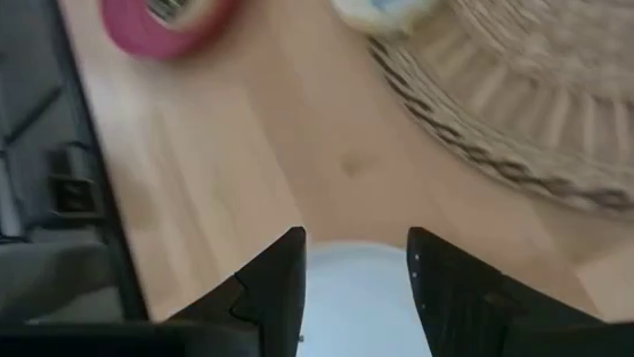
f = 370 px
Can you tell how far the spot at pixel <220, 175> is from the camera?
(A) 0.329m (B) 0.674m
(A) 0.329m
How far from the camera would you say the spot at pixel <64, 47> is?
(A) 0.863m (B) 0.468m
(B) 0.468m
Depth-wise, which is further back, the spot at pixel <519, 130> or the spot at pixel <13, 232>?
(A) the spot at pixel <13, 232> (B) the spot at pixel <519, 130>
(A) the spot at pixel <13, 232>
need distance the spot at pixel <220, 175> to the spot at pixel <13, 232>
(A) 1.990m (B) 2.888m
(A) 1.990m
